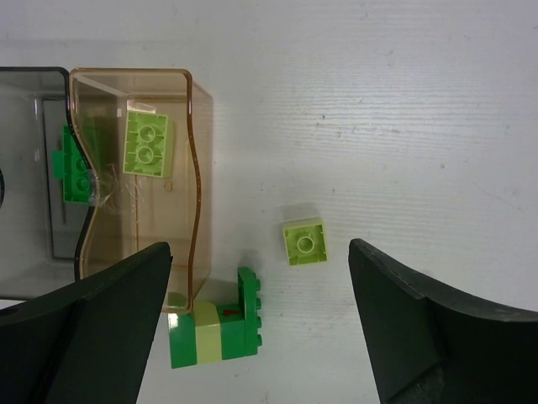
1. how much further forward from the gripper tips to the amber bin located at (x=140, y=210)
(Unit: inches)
3.9
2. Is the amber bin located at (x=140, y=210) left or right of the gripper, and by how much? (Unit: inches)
left by 4.2
